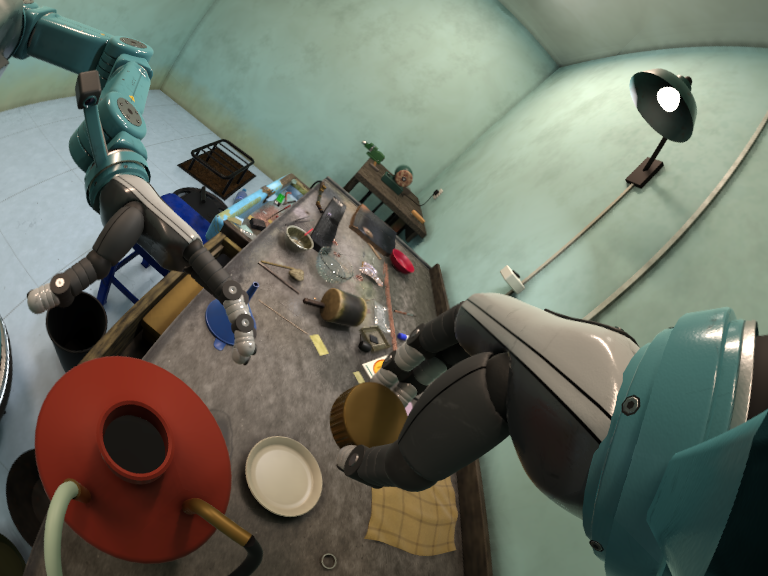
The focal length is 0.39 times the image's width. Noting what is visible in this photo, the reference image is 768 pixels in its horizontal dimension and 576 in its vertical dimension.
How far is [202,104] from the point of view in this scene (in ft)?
6.668

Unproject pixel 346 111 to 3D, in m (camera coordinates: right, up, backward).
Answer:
(-0.305, 1.435, -2.115)

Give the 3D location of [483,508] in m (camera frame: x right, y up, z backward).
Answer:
(0.178, -0.394, -0.409)

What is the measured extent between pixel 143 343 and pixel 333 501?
1.149 feet

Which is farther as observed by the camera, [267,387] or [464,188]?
[464,188]

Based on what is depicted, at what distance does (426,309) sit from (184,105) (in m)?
2.941

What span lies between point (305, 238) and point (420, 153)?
1976 millimetres

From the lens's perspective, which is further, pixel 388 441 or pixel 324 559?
pixel 324 559

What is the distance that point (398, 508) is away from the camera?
0.362 metres

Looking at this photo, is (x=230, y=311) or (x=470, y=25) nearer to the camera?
(x=230, y=311)

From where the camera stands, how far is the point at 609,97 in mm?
902

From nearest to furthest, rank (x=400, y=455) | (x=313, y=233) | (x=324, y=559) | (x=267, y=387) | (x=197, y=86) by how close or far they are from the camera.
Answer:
(x=400, y=455) → (x=324, y=559) → (x=267, y=387) → (x=313, y=233) → (x=197, y=86)

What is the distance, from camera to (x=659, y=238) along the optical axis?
1.489ft

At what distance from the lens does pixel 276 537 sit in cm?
22.7

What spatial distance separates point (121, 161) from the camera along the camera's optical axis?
159 mm

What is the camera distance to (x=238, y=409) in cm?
31.0

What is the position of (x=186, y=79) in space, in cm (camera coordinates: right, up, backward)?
(-186.8, 197.2, -188.0)

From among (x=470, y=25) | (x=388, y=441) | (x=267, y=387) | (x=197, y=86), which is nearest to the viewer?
(x=388, y=441)

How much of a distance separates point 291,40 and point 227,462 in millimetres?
2778

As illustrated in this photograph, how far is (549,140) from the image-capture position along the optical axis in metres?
1.153

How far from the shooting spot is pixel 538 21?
4.540ft

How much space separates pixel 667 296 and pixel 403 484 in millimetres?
612

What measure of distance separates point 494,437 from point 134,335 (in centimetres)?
46.9
